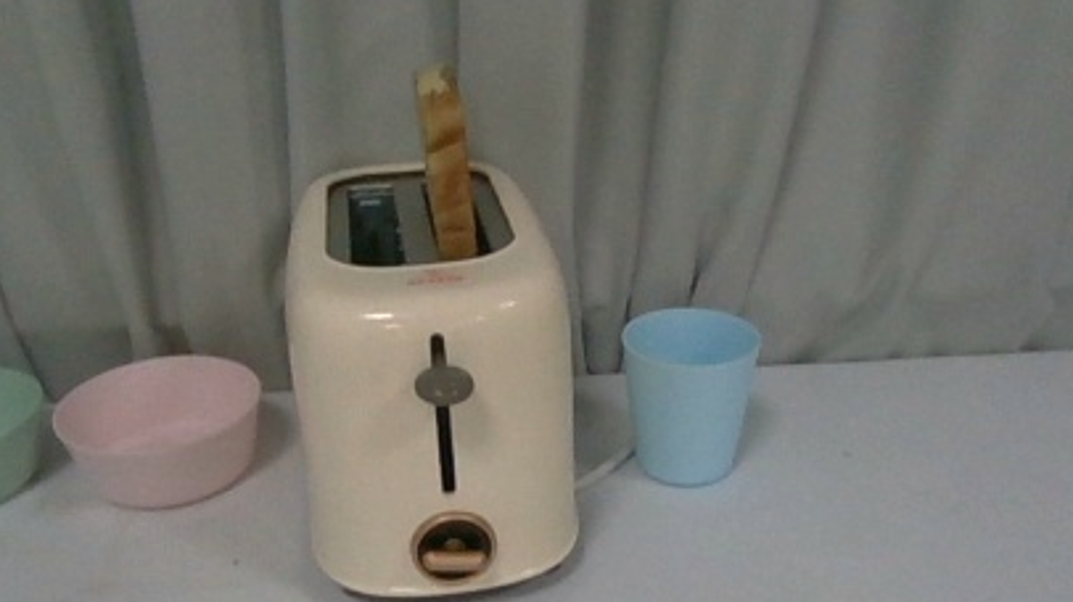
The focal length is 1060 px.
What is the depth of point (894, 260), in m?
0.683
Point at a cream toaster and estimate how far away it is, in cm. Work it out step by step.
Position in the image: (432, 363)
Opposite edges: (293, 391), (572, 366)
Apparent size = √((572 - 293)² + (391 - 366)²) = 280 px
Actual size ≈ 12.8 cm
Distance from the camera = focal length · actual size / apparent size = 1060 · 12.8 / 280 = 48.5 cm
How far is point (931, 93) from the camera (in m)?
0.622
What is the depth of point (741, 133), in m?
0.625
